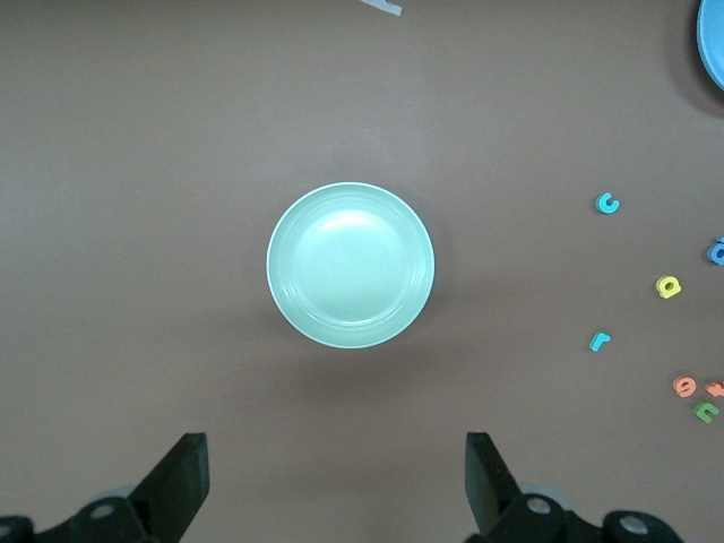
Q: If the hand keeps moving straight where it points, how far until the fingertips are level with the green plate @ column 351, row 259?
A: Roughly 374 millimetres.
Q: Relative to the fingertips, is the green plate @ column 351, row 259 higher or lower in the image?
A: Higher.
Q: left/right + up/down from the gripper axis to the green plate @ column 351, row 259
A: Left: 8 millimetres, up: 50 millimetres.
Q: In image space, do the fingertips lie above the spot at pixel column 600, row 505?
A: Yes.
